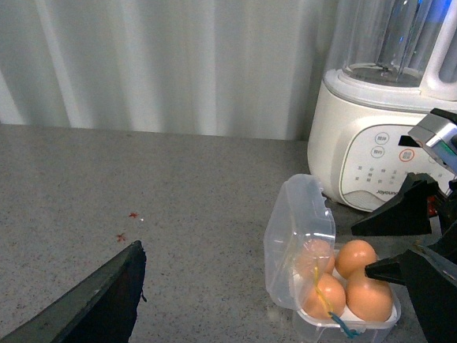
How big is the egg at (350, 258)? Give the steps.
True span: about 4.3 cm
Endpoints: (335, 267), (371, 246)
Apparent span = sqrt((371 - 335)^2 + (267 - 246)^2) = 42 px
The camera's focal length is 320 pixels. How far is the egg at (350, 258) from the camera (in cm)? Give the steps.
Depth = focal length * true span / apparent span = 320 * 4.3 / 42 = 32.8 cm
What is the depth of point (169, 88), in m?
0.647
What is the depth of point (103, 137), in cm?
66.7
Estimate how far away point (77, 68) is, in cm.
62.6
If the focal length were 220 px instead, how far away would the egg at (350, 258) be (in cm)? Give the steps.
Depth = focal length * true span / apparent span = 220 * 4.3 / 42 = 22.5 cm
